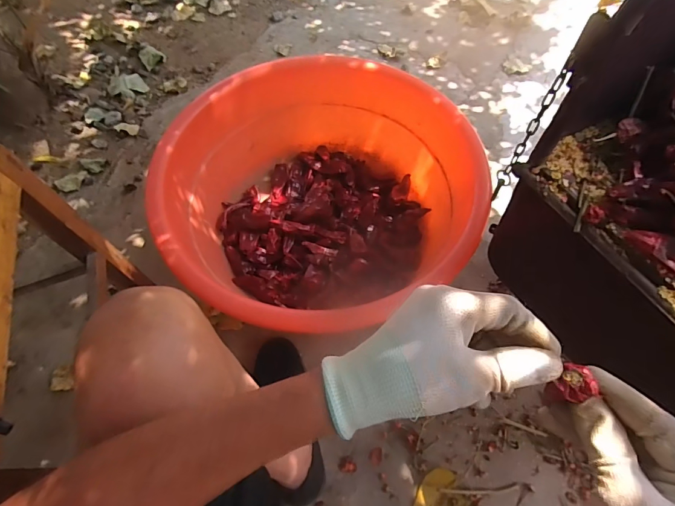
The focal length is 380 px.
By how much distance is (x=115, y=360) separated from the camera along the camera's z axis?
28.1 cm

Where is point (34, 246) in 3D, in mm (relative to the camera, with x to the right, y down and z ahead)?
(-650, -14, 823)

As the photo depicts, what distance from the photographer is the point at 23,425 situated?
0.727m

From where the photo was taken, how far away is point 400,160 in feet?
2.916

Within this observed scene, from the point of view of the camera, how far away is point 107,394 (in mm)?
278

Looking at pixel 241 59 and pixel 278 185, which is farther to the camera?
pixel 241 59

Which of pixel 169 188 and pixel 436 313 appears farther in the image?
pixel 169 188

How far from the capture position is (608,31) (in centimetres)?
34.2

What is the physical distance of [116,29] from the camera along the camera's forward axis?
1167mm

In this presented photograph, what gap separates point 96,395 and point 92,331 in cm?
4.8

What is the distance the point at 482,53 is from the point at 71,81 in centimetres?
121.2

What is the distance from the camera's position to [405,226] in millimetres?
838

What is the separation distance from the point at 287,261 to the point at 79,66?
0.898 metres

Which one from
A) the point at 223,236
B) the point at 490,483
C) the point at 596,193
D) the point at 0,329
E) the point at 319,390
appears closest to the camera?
the point at 319,390

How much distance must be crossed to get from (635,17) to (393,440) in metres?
0.664

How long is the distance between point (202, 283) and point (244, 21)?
1046 mm

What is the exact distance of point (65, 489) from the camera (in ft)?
0.716

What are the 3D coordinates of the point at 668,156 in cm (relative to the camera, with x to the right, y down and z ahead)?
(36.0, -10.6, 41.8)

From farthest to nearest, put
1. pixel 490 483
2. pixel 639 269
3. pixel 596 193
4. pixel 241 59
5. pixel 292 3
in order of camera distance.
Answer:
pixel 292 3 > pixel 241 59 > pixel 490 483 > pixel 596 193 > pixel 639 269

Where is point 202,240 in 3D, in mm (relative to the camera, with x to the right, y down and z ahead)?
(-259, -25, 734)

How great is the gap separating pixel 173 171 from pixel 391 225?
17.73 inches

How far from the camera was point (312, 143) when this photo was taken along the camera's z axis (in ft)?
3.051

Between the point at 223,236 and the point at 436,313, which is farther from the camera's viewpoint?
the point at 223,236
